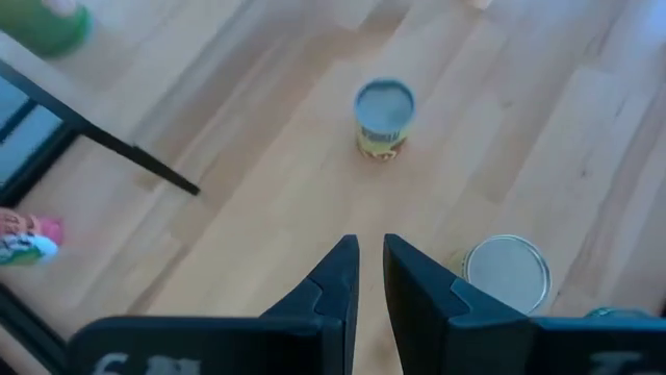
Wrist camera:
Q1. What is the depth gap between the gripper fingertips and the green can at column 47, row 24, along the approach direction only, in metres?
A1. Roughly 0.231 metres ahead of the tips.

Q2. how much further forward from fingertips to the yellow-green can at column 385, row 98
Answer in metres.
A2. 0.274 metres forward.

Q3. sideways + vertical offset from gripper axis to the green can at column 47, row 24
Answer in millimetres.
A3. Move 266 millimetres left and 93 millimetres up.

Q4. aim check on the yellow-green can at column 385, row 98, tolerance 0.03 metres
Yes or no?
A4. no

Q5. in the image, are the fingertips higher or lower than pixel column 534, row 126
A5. In the image, the fingertips appear lower than pixel column 534, row 126.

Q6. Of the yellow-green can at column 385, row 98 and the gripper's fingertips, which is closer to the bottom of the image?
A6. The gripper's fingertips are closer to the bottom edge than the yellow-green can at column 385, row 98.

